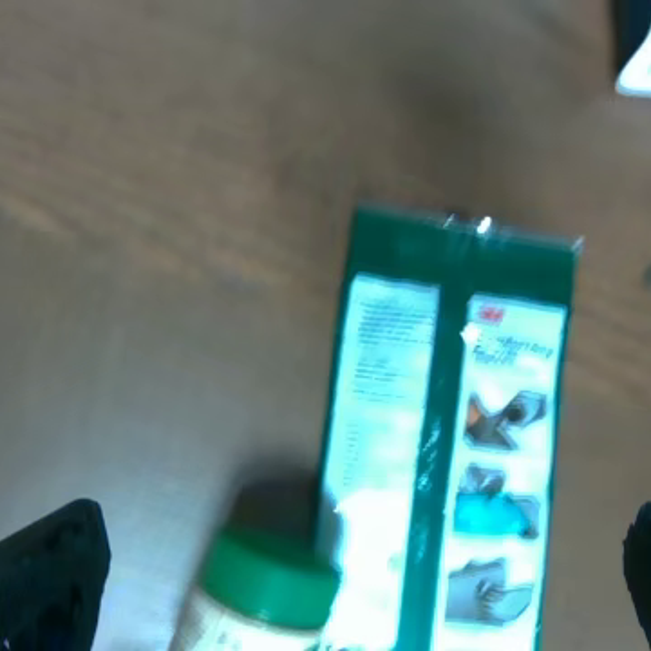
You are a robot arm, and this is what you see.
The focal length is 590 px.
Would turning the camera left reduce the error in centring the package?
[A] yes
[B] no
B
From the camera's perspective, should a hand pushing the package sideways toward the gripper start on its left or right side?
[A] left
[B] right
B
